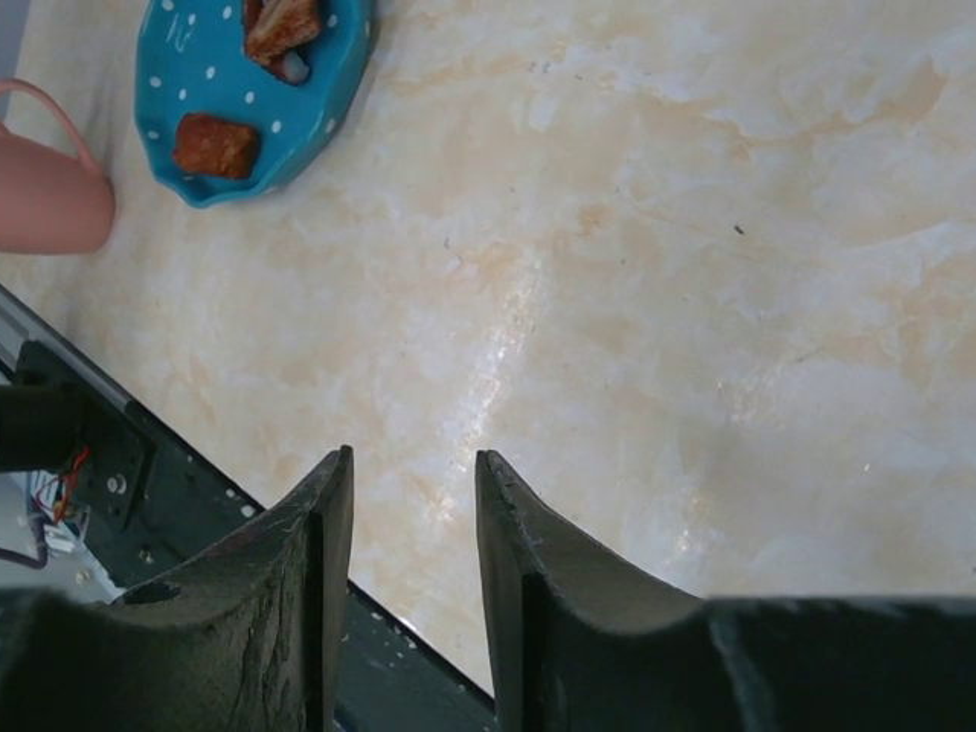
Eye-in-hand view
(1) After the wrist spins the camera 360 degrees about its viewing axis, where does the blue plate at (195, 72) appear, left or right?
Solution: Left.
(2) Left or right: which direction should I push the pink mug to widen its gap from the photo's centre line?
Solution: Left.
